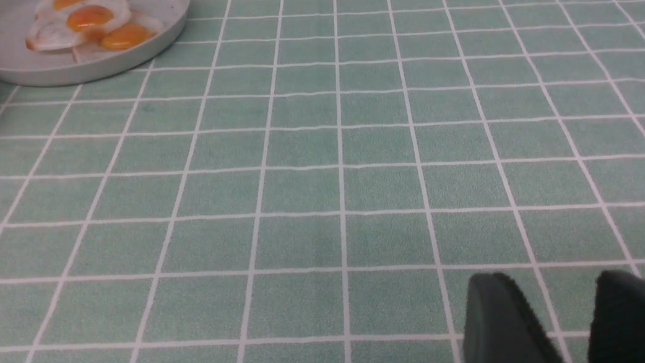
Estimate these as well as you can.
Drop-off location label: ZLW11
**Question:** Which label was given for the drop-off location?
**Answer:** The drop-off location label is ZLW11.

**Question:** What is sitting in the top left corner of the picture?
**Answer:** A plate of fried eggs

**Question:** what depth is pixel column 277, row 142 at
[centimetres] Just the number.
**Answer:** 37

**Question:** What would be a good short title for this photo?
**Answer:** Breakfast on a Green Grid

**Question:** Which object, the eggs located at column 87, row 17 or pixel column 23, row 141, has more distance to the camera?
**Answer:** eggs located at column 87, row 17

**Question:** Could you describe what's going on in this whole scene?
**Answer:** A green surface with a grid of pale lines fills most of the view. A light-coloured plate holding what look like fried eggs is partly visible in the top left corner, and dark gripper fingers poke in at the bottom right. The middle of the surface is empty.

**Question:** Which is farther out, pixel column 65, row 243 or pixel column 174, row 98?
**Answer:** pixel column 174, row 98

